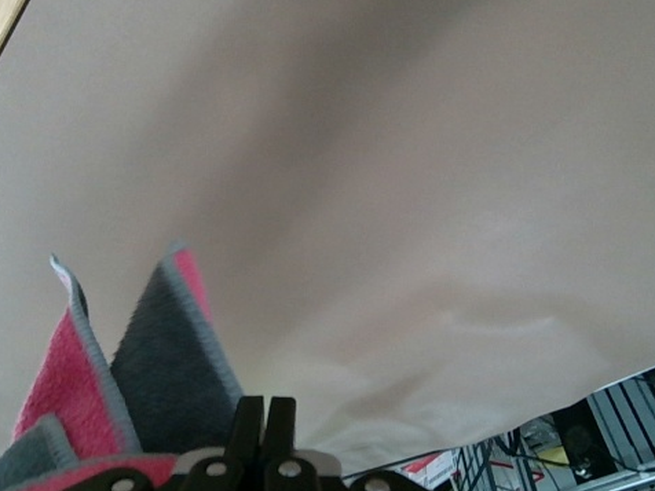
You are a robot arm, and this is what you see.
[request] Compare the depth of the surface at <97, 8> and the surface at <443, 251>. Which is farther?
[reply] The surface at <443, 251>
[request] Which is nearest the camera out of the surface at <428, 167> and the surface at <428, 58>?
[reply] The surface at <428, 58>
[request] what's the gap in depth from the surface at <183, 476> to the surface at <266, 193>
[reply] 39.5cm
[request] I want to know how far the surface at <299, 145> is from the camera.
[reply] 48.0cm
